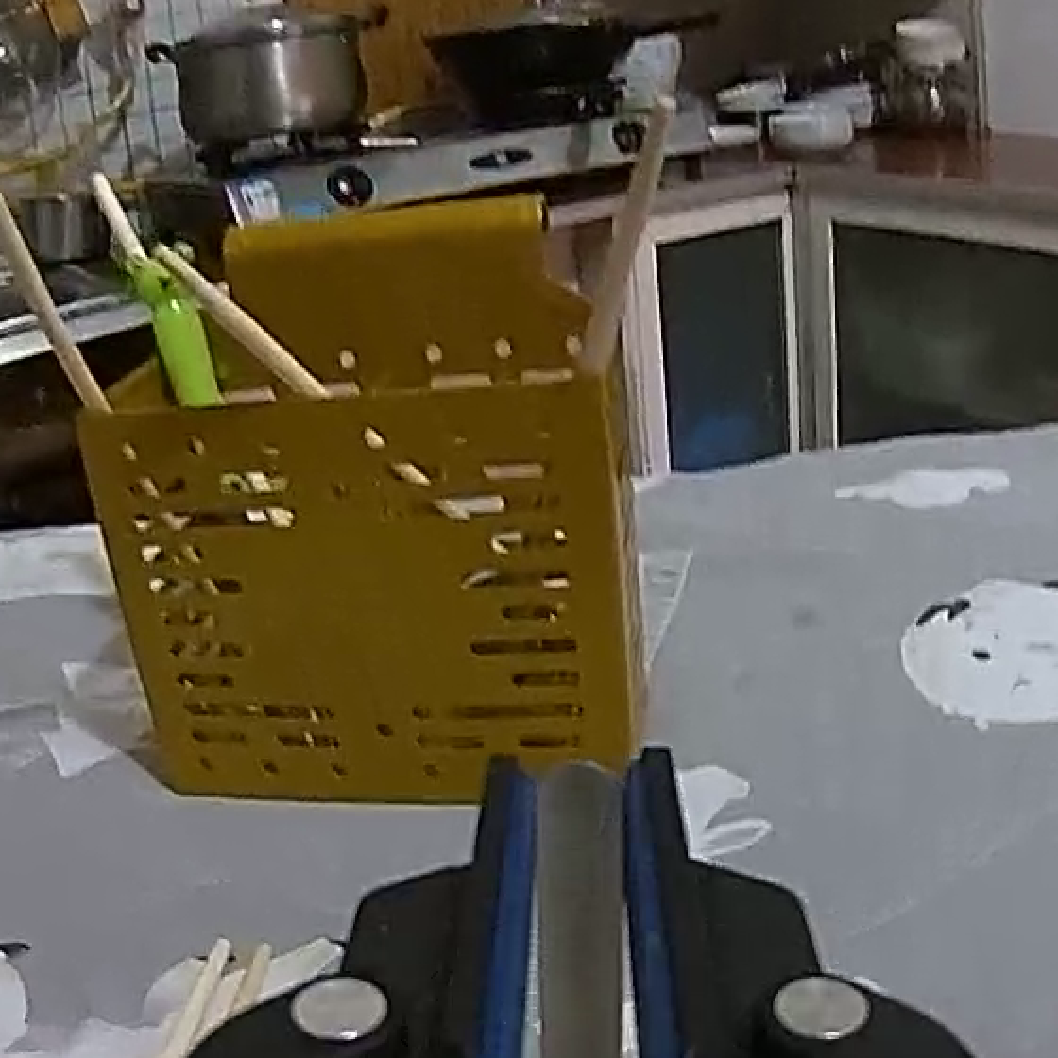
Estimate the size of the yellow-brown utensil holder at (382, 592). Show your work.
Physical span: about 18.5 cm
Edge pixels: (316, 224), (408, 802)
Apparent span = sqrt((408 - 316)^2 + (802 - 224)^2) = 585 px
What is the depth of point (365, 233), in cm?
36.4
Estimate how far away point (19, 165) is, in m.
1.476
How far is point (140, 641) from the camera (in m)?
0.339
